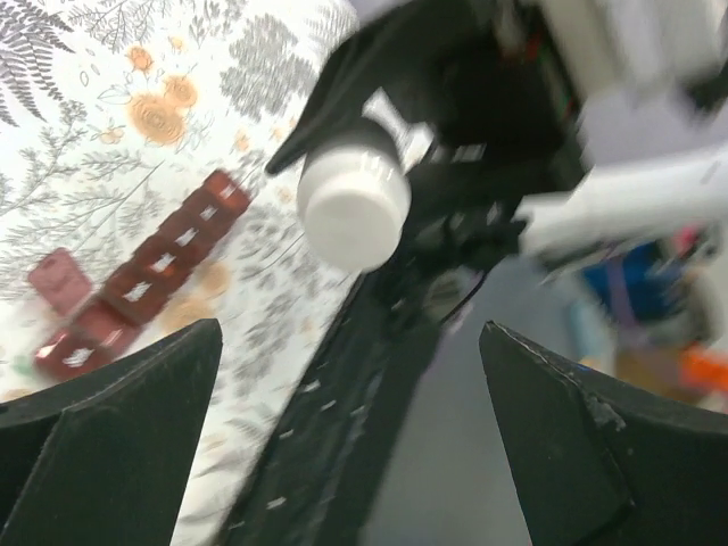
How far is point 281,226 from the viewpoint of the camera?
428 mm

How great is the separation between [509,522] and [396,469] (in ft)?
0.692

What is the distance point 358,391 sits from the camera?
44.0cm

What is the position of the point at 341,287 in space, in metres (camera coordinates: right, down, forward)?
(-0.014, 0.010, 0.460)

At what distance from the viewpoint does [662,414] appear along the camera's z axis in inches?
2.83

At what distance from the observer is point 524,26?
0.167 m

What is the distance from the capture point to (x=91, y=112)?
335 millimetres

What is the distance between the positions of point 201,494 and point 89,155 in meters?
0.260

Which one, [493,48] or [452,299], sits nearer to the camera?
[493,48]

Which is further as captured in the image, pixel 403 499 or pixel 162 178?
pixel 403 499

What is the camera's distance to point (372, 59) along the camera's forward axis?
18.0 centimetres

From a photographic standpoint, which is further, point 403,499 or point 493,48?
point 403,499

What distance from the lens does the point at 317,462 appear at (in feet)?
1.277

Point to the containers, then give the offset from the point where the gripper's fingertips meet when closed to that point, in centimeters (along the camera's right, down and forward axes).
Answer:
[154,272], offset (-14.0, -2.1, 16.3)

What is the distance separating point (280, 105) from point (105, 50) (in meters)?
0.167

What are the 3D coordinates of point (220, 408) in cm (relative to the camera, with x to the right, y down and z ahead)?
(-10.4, 10.1, 34.2)

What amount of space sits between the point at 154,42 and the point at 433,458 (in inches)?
19.37

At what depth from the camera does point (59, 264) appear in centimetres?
25.8
